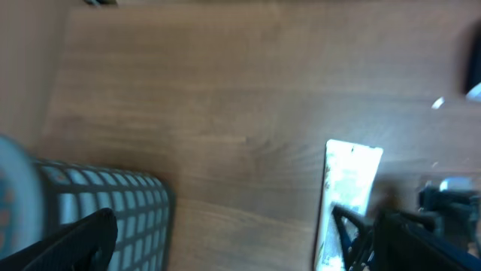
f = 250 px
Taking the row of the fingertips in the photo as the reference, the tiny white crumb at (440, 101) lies above it.
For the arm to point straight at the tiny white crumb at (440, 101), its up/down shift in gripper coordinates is 3.7 centimeters down.
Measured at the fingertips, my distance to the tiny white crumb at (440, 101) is 39.9 centimeters.
